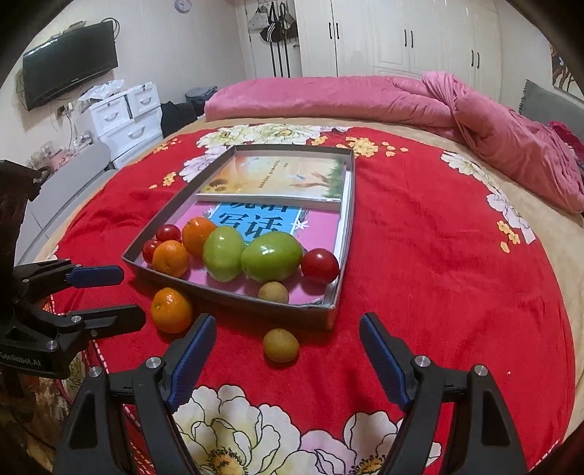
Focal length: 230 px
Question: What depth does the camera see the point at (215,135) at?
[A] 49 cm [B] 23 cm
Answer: [A]

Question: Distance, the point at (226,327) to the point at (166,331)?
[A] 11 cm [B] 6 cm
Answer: [B]

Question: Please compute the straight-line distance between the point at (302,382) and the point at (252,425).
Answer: 5 cm

